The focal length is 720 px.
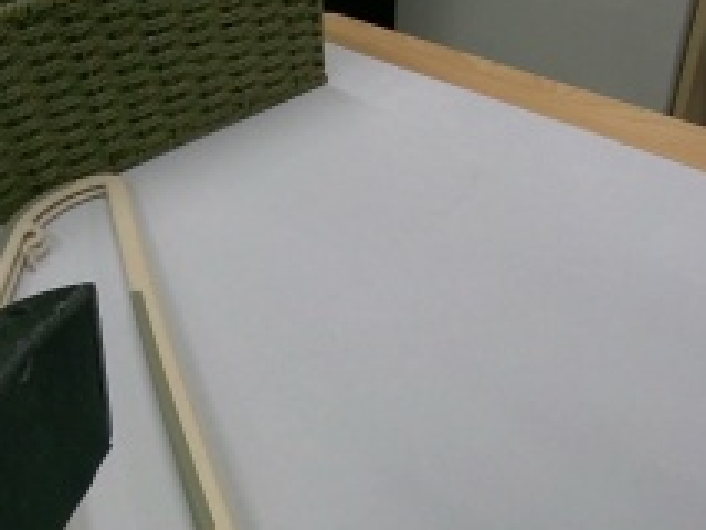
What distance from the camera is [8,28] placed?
0.39 metres

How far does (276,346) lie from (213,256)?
8.3 cm

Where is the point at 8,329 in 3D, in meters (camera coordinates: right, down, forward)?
(-0.039, 0.007, 0.081)

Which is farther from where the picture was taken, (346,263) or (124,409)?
(346,263)

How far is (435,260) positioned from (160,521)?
0.631 ft

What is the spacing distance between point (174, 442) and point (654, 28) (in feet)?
4.72

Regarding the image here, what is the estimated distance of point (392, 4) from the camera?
1.57m

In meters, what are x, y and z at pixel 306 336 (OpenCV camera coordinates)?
(-0.022, 0.034, 0.346)

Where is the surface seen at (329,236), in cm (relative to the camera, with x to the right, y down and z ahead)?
(-1.3, -1.6, 40.9)

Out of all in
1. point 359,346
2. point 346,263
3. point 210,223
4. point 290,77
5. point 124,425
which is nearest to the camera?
point 124,425

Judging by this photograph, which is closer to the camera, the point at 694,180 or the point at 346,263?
the point at 346,263

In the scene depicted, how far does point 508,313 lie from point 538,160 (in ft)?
0.49

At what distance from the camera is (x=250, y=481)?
0.28 metres

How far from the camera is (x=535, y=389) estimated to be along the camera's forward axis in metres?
0.31

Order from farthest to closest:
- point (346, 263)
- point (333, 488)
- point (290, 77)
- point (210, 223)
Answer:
point (290, 77), point (210, 223), point (346, 263), point (333, 488)

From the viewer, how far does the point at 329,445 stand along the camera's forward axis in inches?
11.56

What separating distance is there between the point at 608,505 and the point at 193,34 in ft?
1.23

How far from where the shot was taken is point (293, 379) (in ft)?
1.06

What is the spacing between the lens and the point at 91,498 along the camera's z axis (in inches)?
11.02

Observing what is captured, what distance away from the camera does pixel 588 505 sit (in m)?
0.27

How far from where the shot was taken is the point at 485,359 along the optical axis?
32.6 cm

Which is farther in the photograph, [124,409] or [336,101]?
[336,101]

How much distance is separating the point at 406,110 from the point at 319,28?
93mm
